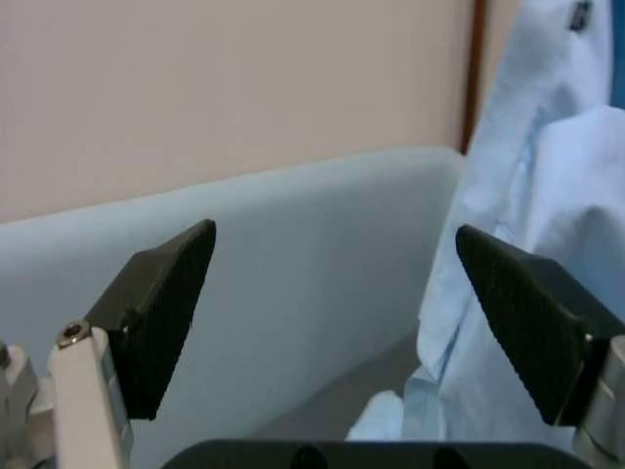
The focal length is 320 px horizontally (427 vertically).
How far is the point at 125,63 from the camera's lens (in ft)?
1.65

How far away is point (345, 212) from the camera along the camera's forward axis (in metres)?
0.64

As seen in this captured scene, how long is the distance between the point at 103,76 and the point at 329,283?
48.1 centimetres

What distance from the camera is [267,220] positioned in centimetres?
59.7

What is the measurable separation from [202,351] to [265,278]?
0.14 metres

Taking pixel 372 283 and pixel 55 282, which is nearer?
pixel 55 282

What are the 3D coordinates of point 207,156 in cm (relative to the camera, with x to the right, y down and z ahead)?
(-18.0, -10.9, 56.6)

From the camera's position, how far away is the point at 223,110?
0.56m

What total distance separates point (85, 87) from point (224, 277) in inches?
12.33

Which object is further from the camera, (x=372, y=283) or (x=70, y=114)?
(x=372, y=283)

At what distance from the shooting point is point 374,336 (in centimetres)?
73.6

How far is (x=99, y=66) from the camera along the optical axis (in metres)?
0.49

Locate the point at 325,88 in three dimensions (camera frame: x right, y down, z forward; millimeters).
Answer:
(34, -221, 624)

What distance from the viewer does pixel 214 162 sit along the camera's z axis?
572 mm

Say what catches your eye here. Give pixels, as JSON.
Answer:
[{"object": "shirt", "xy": [527, 225]}]

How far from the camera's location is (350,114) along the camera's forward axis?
2.165 ft

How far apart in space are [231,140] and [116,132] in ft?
0.62
